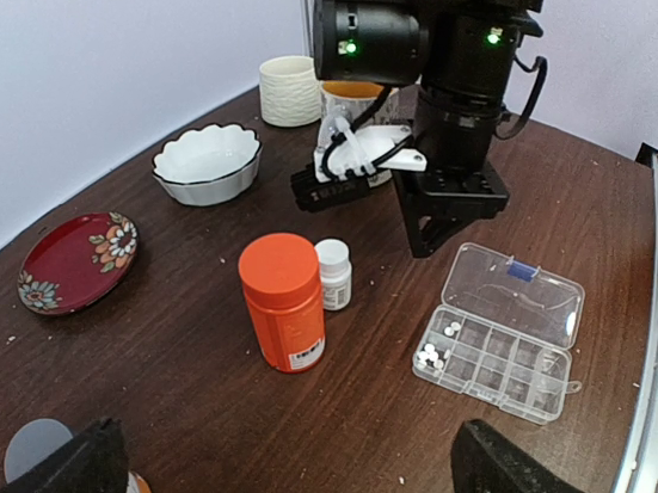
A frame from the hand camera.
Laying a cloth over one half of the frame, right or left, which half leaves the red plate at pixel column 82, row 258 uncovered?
right
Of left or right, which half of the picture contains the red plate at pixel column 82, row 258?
left
